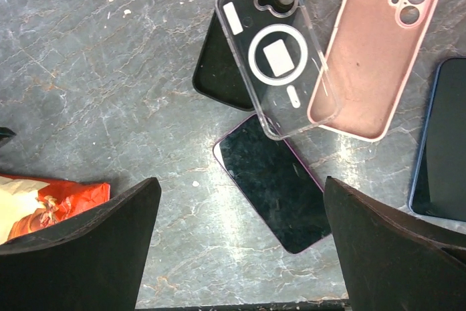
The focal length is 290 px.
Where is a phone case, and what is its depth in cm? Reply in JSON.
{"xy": [376, 38], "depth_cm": 26.3}
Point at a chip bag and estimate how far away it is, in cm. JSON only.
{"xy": [15, 205], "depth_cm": 35.6}
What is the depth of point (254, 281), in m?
0.328
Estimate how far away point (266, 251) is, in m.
0.319
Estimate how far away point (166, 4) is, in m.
0.304
